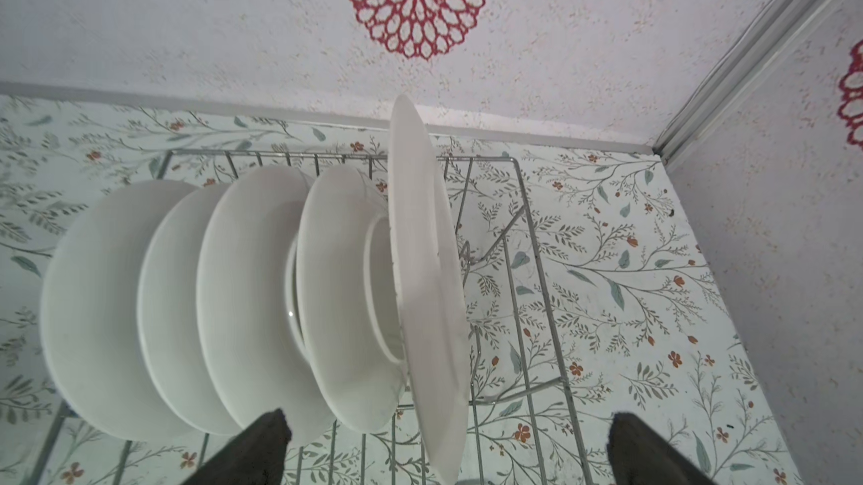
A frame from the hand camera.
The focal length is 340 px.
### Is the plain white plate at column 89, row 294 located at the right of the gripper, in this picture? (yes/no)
No

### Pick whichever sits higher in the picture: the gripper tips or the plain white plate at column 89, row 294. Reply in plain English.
The plain white plate at column 89, row 294 is higher in the picture.

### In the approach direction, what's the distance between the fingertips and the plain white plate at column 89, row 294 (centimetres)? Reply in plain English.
The approach depth from the fingertips to the plain white plate at column 89, row 294 is about 9.5 centimeters.

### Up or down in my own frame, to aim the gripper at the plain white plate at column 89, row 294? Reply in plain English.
For pointing at the plain white plate at column 89, row 294, the required vertical shift in the gripper's own frame is down.

